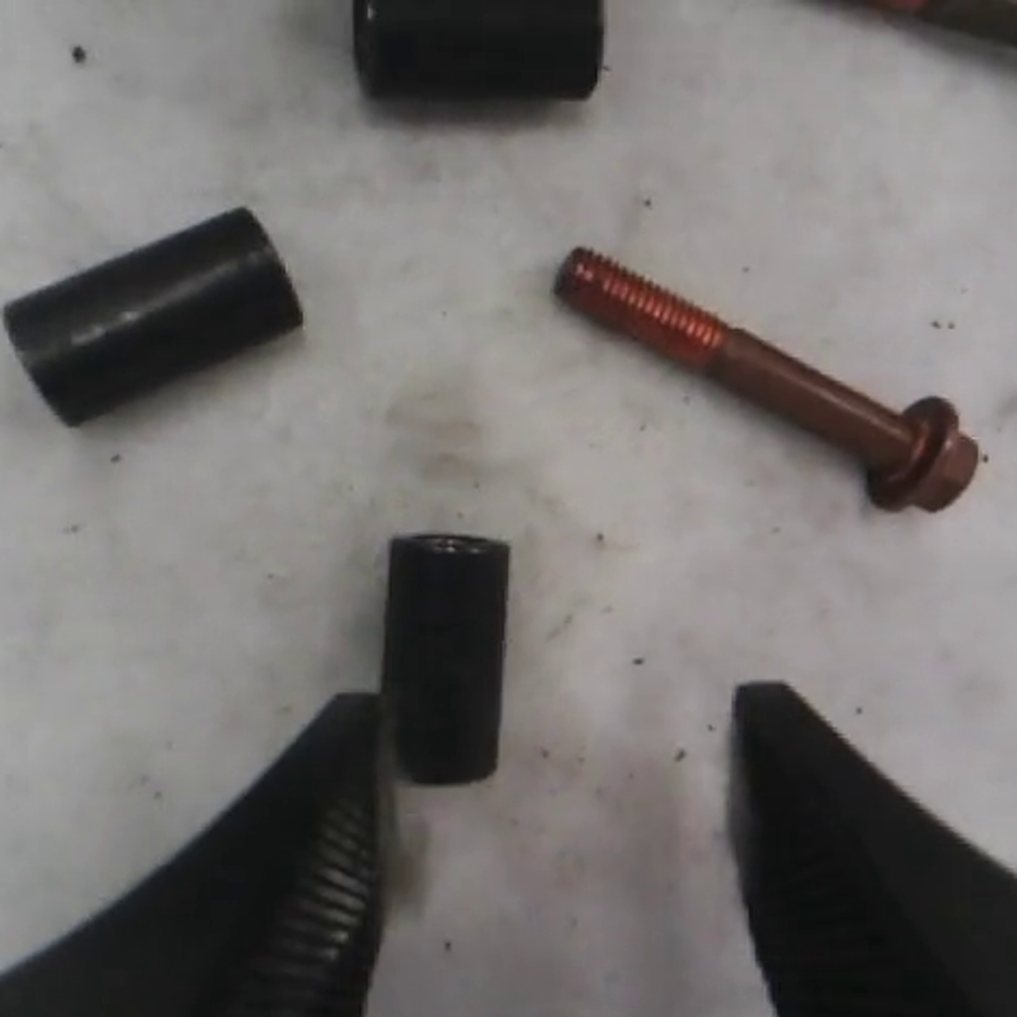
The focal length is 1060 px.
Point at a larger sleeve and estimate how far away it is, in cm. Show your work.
Position in the image: (154, 317)
Edges: (27, 370), (280, 259)
Apparent size = √((280 - 27)² + (370 - 259)²) = 276 px
Real size ≈ 3.3 cm
Depth = focal length · real size / apparent size = 1060 · 3.3 / 276 = 12.7 cm
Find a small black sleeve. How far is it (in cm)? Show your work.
Position in the image: (446, 658)
Edges: (436, 785), (451, 534)
Apparent size = √((451 - 436)² + (785 - 534)²) = 251 px
Real size ≈ 3.5 cm
Depth = focal length · real size / apparent size = 1060 · 3.5 / 251 = 14.8 cm
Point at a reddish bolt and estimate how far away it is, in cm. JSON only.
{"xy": [773, 379], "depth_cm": 16.4}
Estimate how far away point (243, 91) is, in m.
0.15
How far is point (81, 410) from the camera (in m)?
0.14
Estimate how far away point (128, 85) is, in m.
0.15
